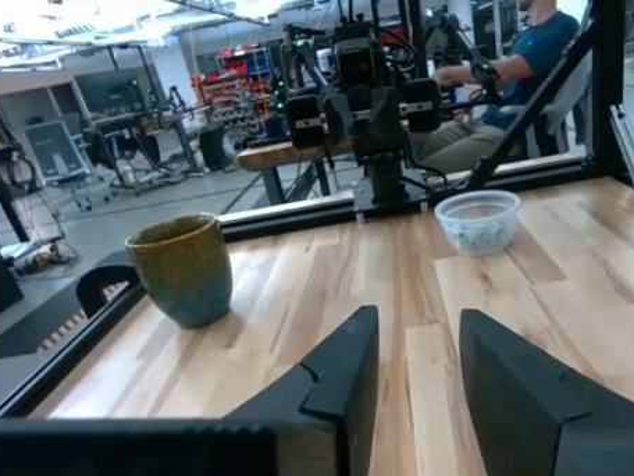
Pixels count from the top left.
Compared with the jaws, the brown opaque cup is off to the left.
